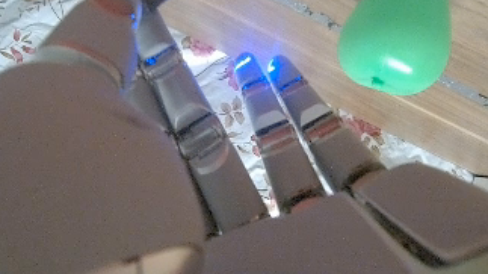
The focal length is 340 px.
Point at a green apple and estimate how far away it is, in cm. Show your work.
Position in the image: (398, 29)
Edges: (357, 8), (449, 54)
Apparent span = √((449 − 357)² + (54 − 8)²) = 103 px
Physical span ≈ 6.2 cm
Distance = focal length × physical span ÷ apparent span = 340 × 6.2 ÷ 103 = 20.5 cm
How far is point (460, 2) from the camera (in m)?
0.234
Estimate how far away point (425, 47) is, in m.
0.204
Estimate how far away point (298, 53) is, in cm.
44.5
